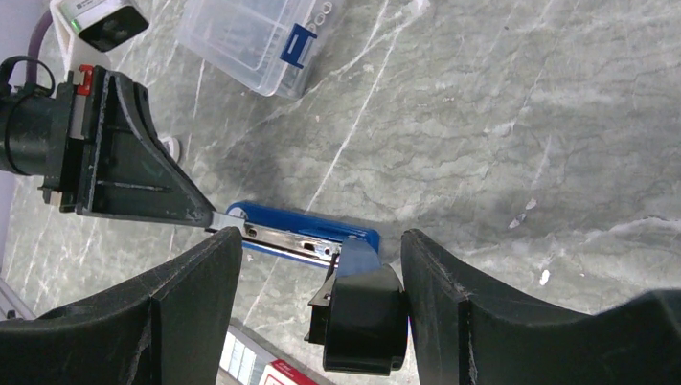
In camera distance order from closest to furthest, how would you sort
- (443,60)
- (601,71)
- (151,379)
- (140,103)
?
(151,379)
(601,71)
(443,60)
(140,103)

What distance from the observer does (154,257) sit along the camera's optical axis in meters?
0.439

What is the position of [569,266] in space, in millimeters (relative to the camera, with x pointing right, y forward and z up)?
(117, 213, -38)

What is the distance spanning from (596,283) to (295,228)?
7.58 inches

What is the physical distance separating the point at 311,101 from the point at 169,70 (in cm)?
21.6

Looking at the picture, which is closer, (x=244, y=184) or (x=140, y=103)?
(x=140, y=103)

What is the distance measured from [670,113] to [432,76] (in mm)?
125

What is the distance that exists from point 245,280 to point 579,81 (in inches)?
11.06

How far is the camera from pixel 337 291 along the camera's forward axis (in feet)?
0.424

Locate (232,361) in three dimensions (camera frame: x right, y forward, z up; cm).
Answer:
(-9.0, 34.7, -14.1)

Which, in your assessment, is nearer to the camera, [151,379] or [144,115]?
[151,379]

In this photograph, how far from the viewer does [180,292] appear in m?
0.092

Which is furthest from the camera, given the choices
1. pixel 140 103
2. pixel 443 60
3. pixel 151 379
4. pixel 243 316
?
pixel 243 316

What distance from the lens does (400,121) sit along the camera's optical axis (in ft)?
0.904

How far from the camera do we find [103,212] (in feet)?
0.925

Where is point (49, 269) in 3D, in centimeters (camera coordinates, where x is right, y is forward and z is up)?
(-42.8, 60.3, -11.3)

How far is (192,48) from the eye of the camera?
345 millimetres

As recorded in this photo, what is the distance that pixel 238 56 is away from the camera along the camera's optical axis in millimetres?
311

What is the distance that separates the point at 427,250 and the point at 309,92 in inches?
9.27

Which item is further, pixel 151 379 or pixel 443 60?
pixel 443 60

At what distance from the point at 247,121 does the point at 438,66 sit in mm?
178

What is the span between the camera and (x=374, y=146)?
0.286m

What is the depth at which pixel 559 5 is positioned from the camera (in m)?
0.222
